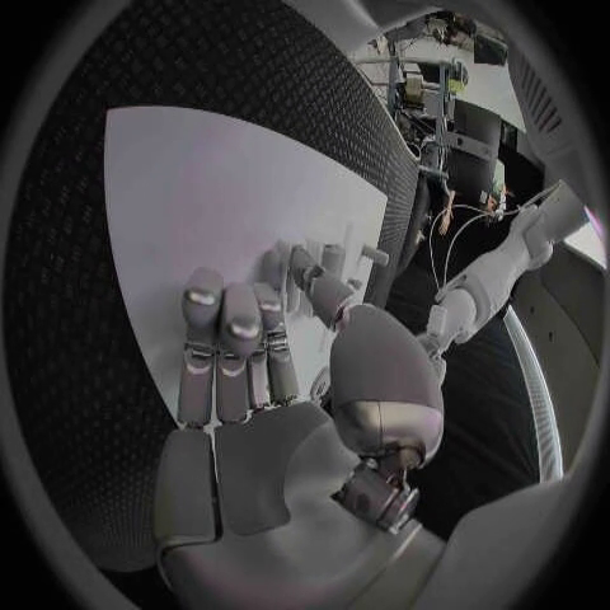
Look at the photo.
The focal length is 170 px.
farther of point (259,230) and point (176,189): point (259,230)
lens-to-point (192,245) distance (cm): 8.5
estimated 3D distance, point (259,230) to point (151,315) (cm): 8.4
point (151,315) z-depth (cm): 7.8
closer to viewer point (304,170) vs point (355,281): point (304,170)
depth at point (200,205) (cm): 8.0
